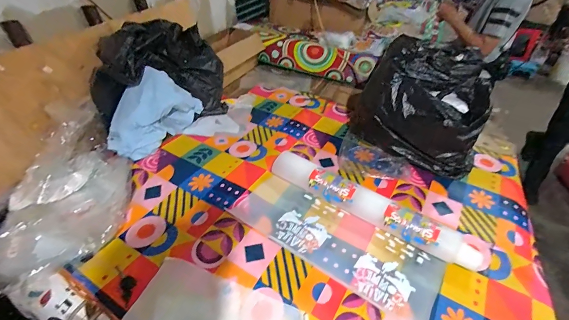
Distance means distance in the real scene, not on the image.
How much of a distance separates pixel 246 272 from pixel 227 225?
0.153 meters

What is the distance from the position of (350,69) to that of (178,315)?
136.4cm

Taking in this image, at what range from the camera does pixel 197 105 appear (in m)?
1.271

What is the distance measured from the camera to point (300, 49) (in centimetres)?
164.6

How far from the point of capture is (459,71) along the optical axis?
1172mm

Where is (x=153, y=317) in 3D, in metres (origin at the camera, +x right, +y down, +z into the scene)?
(-0.299, 0.363, 0.688)

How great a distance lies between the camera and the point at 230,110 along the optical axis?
1.364 m

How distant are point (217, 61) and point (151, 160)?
521mm

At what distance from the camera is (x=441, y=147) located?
984mm

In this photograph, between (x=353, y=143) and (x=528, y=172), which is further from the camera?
(x=528, y=172)

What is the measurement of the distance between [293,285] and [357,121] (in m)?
0.725

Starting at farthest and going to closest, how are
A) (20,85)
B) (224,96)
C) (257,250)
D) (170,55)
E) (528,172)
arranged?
(528,172) → (224,96) → (170,55) → (20,85) → (257,250)

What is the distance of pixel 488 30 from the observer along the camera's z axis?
1422 millimetres

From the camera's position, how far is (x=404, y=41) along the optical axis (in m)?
1.333

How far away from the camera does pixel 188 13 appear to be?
1.536 meters

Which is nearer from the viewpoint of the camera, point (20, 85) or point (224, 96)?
point (20, 85)

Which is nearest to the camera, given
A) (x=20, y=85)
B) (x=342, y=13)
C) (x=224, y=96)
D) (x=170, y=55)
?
(x=20, y=85)

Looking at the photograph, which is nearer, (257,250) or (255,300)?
(255,300)

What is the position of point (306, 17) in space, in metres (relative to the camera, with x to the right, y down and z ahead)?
(0.145, -0.905, 1.868)

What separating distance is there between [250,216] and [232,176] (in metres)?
0.193

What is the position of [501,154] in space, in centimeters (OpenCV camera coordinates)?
(90.6, -2.4, 118.0)

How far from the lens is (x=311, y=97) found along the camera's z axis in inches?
58.66

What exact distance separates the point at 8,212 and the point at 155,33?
2.474 ft
